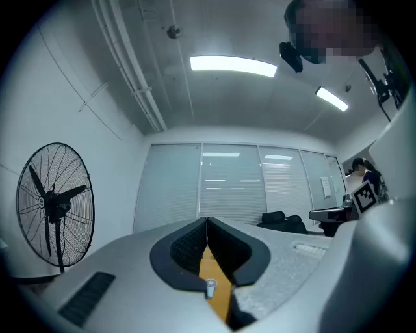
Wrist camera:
The actual distance between the spot at pixel (242, 85) and the spot at pixel (274, 131) is close to 131 cm.
The actual distance between the spot at pixel (183, 171) and the spot at pixel (189, 208) is close to 63 cm.
The actual distance between the spot at pixel (257, 96) and the spot at pixel (298, 172) is close to 205 cm.
